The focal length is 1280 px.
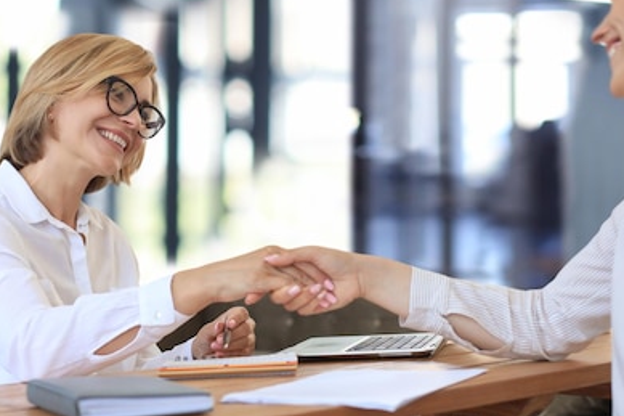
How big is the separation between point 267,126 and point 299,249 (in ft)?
15.9

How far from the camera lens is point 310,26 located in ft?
23.5

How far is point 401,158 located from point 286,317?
2.87m

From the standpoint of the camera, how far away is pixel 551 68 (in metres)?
6.84

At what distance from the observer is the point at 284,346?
4250 millimetres

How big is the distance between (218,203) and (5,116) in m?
1.43

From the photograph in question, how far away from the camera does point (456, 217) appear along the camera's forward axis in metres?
6.94

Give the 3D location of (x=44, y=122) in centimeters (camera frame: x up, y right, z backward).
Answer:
(17, -54, -259)

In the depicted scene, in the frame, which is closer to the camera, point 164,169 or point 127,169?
point 127,169

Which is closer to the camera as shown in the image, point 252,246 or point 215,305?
point 215,305

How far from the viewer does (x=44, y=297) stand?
2223mm

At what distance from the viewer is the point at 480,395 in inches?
78.2

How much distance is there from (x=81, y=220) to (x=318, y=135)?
454cm

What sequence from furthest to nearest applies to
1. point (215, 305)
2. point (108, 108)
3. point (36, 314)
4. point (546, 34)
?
point (546, 34) → point (215, 305) → point (108, 108) → point (36, 314)

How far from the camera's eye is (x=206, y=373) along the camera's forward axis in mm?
2149

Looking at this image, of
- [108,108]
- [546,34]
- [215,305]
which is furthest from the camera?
[546,34]

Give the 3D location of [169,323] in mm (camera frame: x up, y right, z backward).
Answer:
(-192, -238, -2127)

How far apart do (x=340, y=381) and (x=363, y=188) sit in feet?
16.7

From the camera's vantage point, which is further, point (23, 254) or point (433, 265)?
point (433, 265)

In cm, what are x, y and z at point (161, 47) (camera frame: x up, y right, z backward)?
(92, -86, -731)

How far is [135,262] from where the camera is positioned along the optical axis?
9.28 ft

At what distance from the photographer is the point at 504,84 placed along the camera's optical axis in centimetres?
690

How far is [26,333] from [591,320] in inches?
38.9
